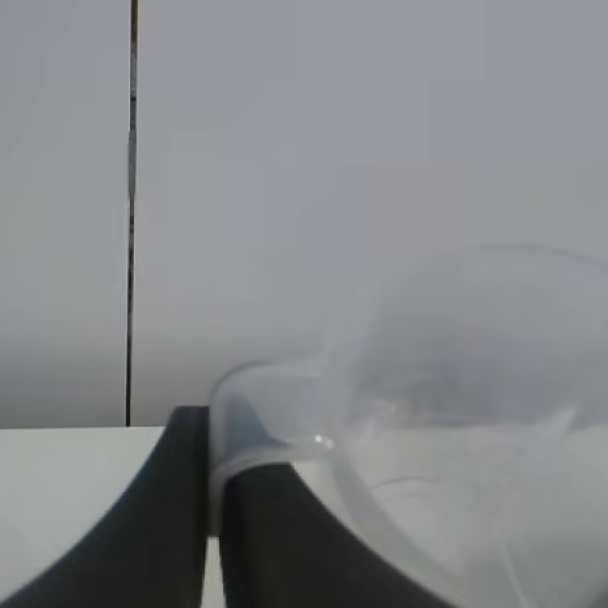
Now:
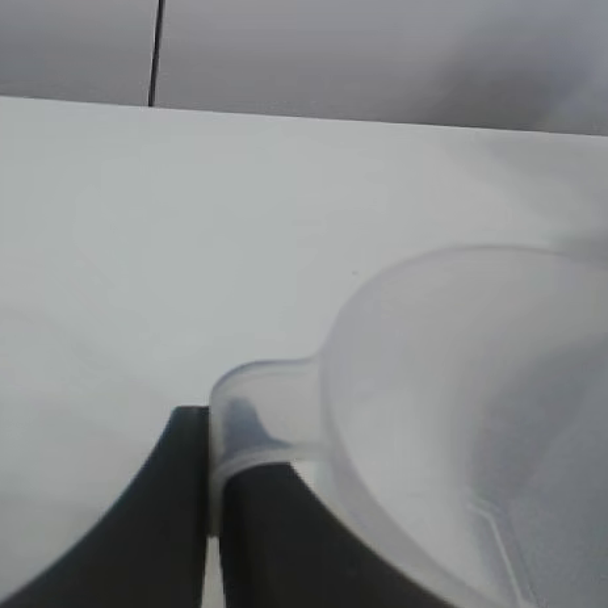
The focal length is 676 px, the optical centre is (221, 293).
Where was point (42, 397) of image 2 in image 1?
out of view
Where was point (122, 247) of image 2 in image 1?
hidden
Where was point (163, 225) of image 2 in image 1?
hidden
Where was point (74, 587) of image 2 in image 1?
on the gripper
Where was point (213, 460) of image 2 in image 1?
on the gripper
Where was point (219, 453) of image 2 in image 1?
on the gripper
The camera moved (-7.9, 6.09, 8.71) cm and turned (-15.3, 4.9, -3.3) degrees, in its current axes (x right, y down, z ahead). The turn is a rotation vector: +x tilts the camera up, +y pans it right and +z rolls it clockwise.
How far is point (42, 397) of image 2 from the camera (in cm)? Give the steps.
Match in image 1: out of view, so can't triangulate
Estimated depth: about 24.2 cm
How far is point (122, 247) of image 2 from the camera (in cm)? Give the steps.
Match in image 1: hidden, so can't triangulate
Estimated depth: about 30.7 cm
